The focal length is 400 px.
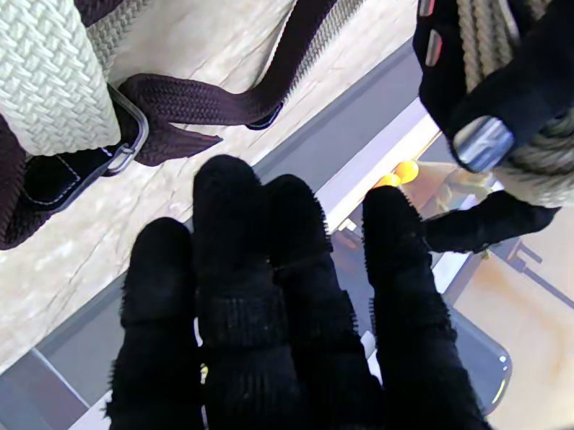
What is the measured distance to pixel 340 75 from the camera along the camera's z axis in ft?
1.795

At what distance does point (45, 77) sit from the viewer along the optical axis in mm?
136

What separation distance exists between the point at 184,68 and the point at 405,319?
9.53 inches

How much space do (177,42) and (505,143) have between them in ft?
0.729

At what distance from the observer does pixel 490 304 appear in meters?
0.443

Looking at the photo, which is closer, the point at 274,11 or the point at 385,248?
the point at 385,248

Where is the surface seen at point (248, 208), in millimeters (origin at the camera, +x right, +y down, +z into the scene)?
(-9, -2, 95)

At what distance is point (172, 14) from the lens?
0.243 m

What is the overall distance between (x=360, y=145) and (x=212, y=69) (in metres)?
0.291

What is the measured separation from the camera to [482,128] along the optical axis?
10.5 centimetres

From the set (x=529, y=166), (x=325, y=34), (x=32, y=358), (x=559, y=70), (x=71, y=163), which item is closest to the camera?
(x=559, y=70)

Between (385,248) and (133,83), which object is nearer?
(385,248)

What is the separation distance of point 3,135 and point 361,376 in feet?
0.589

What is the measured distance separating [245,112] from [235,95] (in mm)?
16

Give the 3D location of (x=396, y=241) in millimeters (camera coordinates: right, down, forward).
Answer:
(34, 8, 117)

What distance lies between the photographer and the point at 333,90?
564mm

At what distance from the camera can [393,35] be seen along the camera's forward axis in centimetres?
60.4

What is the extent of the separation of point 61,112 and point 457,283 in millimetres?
431

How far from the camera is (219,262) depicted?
90mm

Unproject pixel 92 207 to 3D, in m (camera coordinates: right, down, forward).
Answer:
(-0.146, -0.005, 0.320)

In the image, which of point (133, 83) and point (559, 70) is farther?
point (133, 83)

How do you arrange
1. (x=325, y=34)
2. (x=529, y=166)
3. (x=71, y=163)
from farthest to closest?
1. (x=325, y=34)
2. (x=71, y=163)
3. (x=529, y=166)

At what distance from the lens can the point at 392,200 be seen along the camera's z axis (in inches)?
4.62
